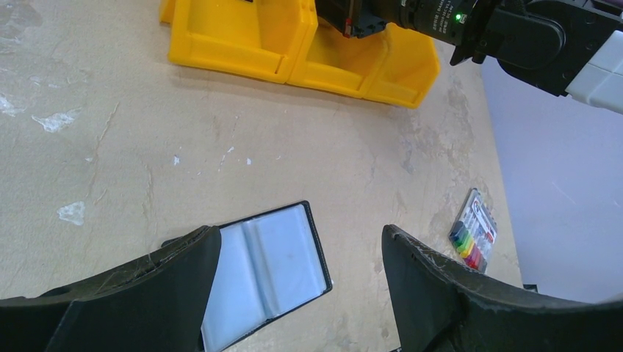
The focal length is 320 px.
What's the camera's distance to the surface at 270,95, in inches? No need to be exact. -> 14 inches
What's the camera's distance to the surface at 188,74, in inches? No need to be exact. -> 12 inches
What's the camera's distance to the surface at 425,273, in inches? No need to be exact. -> 4 inches
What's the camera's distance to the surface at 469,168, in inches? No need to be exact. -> 24 inches
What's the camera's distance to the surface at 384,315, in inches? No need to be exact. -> 16 inches
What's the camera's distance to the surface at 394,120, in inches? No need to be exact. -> 19 inches
